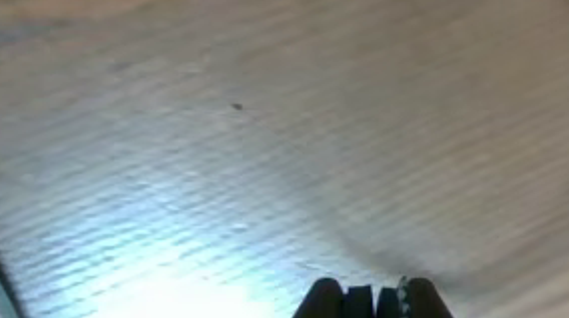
What's the depth to the spot at (365, 183)? Answer: Approx. 240 mm.
What's the depth to the spot at (563, 269)? Answer: Approx. 273 mm.
What's the depth to the spot at (363, 261)? Answer: Approx. 246 mm.
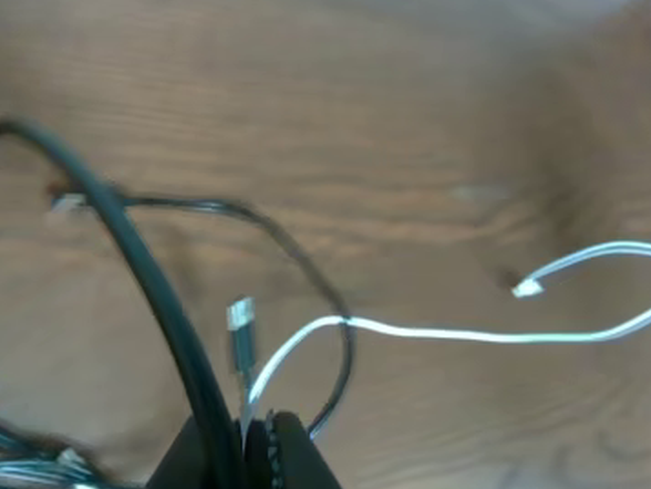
What's the depth to the spot at (137, 35)? Answer: Approx. 351 mm.
What's the depth to the spot at (633, 103)? Answer: Approx. 775 mm.
What's the depth to the spot at (471, 30)? Answer: Approx. 583 mm.
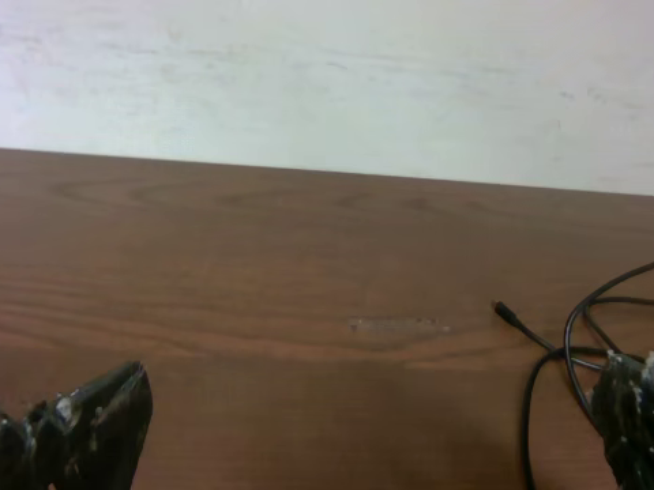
What's the depth to the spot at (360, 27)? Answer: Approx. 521 mm.
What's the depth to the spot at (135, 241)? Answer: Approx. 447 mm.
What's the depth to the spot at (384, 67)? Answer: Approx. 543 mm.
